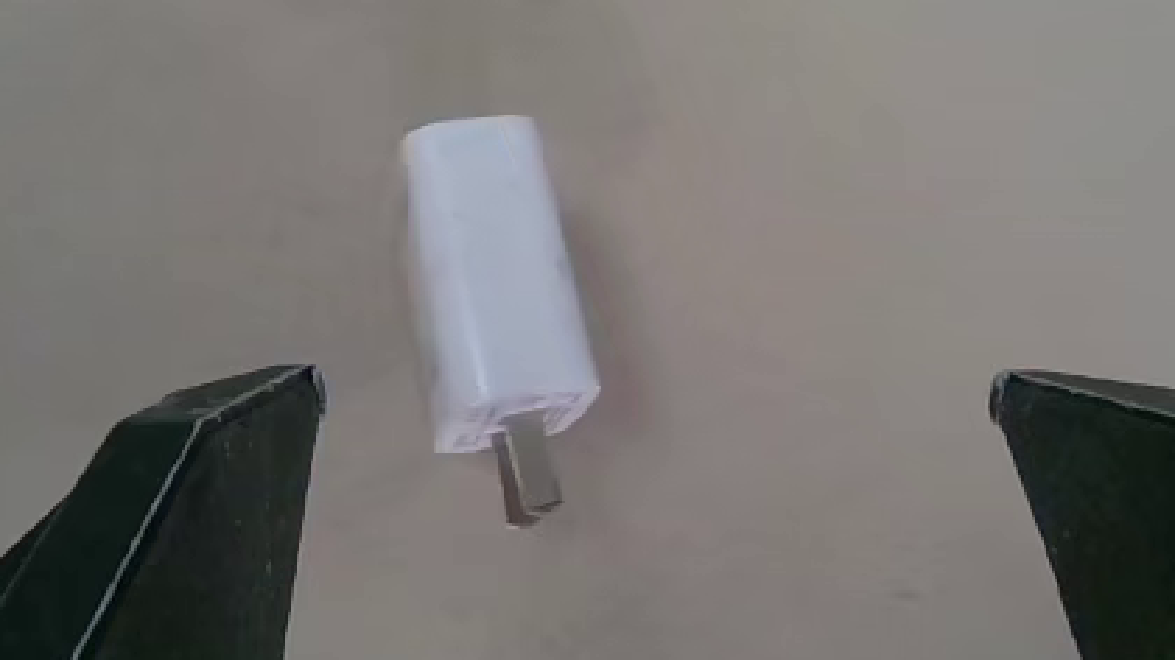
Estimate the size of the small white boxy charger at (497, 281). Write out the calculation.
Real size: about 6.4 cm
Edges: (475, 121), (532, 522)
Size in pixels = sqrt((532 - 475)^2 + (522 - 121)^2) = 405 px
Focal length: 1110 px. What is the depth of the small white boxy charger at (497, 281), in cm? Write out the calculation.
Distance = focal length * real size / size in pixels = 1110 * 6.4 / 405 = 17.5 cm
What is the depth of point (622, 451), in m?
0.18
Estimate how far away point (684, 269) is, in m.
0.20
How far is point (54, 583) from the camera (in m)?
0.06
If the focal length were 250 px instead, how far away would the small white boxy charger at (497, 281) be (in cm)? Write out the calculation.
Distance = focal length * real size / size in pixels = 250 * 6.4 / 405 = 4.0 cm
